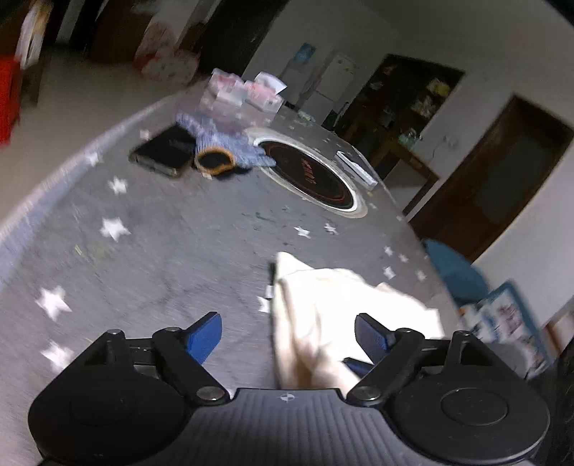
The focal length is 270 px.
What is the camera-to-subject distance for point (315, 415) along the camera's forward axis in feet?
0.18

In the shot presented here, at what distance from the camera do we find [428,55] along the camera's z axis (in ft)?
9.01

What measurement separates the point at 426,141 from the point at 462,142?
0.53 metres

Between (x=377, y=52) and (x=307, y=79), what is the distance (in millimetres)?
1439

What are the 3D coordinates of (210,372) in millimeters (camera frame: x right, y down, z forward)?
(-54, 83, 166)

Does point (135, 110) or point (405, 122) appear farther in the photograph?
point (405, 122)

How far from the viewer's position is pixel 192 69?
252.5 cm

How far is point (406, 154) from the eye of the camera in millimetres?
2128

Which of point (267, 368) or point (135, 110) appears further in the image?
point (135, 110)

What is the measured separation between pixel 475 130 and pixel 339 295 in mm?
2767

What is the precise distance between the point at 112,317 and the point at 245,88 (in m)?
0.68

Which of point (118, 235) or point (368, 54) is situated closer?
point (118, 235)

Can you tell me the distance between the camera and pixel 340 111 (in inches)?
167.18

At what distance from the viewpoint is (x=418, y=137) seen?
253.4cm

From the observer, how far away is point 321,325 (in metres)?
0.23

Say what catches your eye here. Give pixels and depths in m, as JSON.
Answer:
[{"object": "blue chair", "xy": [456, 269], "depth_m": 1.213}, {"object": "black phone", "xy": [163, 151], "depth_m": 0.302}, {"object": "brown cuff", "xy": [229, 159], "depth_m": 0.320}, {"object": "round black cooktop", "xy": [309, 174], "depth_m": 0.543}, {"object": "grey star-patterned table cover", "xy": [151, 251], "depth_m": 0.206}, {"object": "cream cloth", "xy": [323, 308], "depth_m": 0.241}]

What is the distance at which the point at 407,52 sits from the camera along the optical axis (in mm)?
3214

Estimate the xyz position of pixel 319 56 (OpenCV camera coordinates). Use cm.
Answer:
(52.6, -341.2, 371.5)
